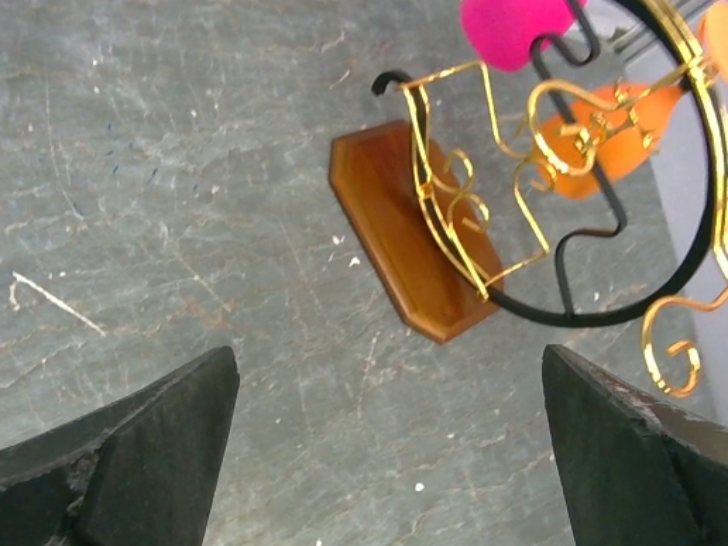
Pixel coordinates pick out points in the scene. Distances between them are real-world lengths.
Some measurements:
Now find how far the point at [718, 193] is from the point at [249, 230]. 0.337 meters
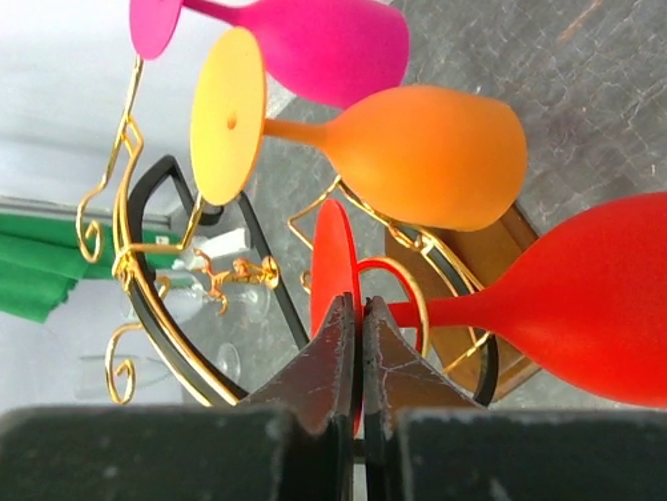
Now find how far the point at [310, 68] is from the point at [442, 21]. 0.223 meters
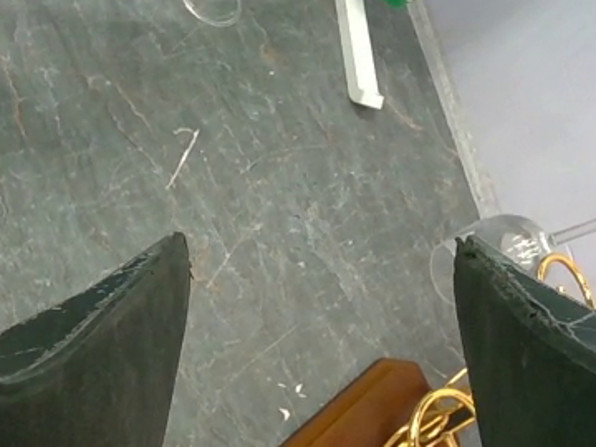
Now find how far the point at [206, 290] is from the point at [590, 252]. 0.421 meters
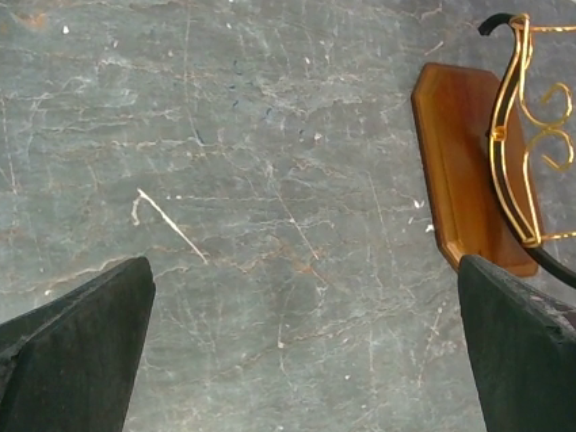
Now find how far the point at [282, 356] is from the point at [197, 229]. 0.110 meters
